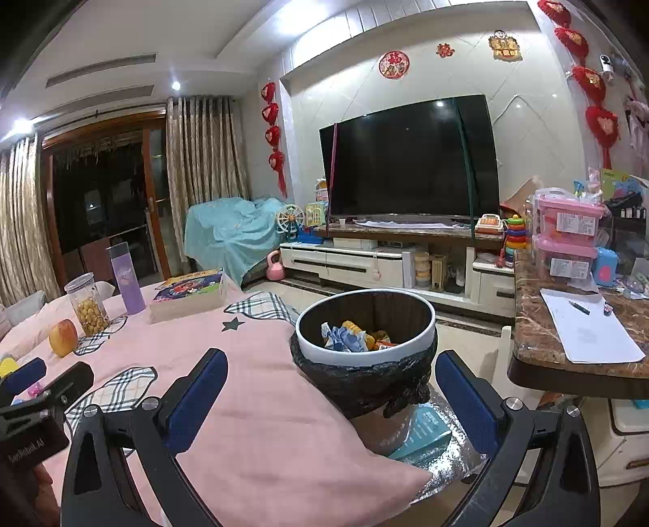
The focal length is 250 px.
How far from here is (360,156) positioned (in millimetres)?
1473

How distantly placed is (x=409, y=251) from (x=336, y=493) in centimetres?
131.6

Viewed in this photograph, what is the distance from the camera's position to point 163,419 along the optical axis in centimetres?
5.7

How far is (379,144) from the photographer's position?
1.35m

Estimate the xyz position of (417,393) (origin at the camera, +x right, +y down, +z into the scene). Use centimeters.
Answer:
(9.9, 12.9, 24.8)

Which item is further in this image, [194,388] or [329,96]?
[329,96]

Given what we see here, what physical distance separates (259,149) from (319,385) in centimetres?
280.8

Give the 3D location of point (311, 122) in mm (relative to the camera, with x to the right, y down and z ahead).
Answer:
(-163, -1375, 1885)

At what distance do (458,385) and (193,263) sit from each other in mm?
2787

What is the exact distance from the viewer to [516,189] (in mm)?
1049

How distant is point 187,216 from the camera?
224.8cm

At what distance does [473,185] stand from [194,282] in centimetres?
126.7

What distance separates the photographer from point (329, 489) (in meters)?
0.14

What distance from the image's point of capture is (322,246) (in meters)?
1.78

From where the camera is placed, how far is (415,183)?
4.259 ft

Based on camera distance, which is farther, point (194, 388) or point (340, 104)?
point (340, 104)

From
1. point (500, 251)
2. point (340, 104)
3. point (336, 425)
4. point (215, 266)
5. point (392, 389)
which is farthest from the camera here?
point (215, 266)

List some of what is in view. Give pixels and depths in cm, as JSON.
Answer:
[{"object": "bin", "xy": [365, 357], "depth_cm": 25.8}, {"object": "marble counter", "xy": [539, 338], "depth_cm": 28.2}]
